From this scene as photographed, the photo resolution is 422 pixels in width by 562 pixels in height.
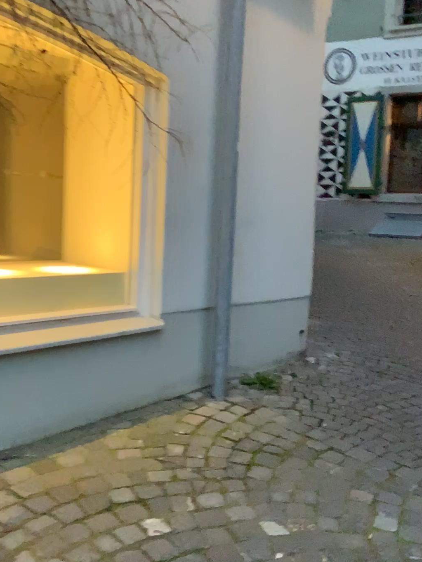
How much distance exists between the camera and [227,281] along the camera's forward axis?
135 inches

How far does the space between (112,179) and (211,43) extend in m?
0.80

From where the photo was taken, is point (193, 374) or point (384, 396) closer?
point (193, 374)

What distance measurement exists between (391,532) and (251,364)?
162 cm

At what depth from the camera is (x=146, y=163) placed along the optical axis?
2.90 m

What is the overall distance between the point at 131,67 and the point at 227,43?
0.80 m

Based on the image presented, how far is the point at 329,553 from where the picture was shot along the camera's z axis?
206cm

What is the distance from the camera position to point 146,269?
10.2 feet

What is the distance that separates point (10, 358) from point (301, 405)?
1476 mm

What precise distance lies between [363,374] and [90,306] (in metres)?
1.79

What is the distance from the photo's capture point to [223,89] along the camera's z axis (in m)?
3.09

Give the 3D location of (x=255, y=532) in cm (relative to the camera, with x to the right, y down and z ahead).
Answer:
(14, 82, 216)

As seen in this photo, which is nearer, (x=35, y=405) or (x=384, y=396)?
(x=35, y=405)

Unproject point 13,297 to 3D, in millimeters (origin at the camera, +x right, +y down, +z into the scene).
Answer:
(-833, 67, 2794)

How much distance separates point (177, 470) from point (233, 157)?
1.52 meters

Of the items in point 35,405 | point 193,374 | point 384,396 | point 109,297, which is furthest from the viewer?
point 384,396

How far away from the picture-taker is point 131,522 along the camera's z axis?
7.09 ft

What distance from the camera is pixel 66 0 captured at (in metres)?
2.24

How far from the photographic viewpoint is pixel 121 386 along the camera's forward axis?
119 inches

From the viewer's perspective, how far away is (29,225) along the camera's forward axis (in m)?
4.63

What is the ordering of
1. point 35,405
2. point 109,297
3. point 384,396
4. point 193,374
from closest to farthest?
point 35,405 < point 109,297 < point 193,374 < point 384,396

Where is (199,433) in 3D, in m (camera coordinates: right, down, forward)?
(-0.05, 0.66, 2.87)
